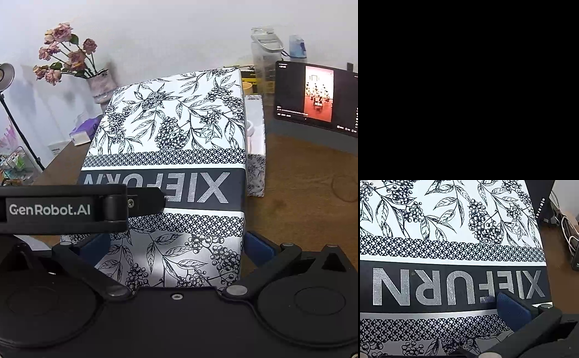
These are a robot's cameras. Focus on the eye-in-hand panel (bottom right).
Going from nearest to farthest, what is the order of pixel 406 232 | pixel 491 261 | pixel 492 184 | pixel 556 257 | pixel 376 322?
1. pixel 376 322
2. pixel 406 232
3. pixel 491 261
4. pixel 492 184
5. pixel 556 257

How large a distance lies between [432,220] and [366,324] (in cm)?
8.0

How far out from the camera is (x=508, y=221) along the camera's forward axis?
0.183 meters

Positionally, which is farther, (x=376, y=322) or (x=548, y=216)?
(x=548, y=216)

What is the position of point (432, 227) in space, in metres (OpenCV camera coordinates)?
(-0.024, -0.028, 0.149)

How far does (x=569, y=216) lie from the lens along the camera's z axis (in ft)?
3.730

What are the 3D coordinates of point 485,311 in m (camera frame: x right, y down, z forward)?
(0.011, 0.028, 0.151)

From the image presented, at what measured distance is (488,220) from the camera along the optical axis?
0.568ft

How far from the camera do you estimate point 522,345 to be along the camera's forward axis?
2.94 inches

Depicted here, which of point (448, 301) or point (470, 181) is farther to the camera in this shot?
point (470, 181)

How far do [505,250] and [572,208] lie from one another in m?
1.206

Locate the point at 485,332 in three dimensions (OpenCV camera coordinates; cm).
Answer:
(1.1, 4.2, 14.8)

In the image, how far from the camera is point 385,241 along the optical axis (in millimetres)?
131

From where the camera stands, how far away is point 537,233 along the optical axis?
0.196 meters

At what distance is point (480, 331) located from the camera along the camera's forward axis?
0.147m

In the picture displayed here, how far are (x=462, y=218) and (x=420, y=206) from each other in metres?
0.032

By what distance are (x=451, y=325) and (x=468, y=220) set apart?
76mm

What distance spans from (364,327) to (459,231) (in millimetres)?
90

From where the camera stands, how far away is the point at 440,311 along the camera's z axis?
138mm

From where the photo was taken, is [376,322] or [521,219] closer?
[376,322]

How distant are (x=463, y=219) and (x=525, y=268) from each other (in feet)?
0.203

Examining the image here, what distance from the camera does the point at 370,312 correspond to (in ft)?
0.388

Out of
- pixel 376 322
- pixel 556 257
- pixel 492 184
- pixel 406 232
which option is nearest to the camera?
pixel 376 322
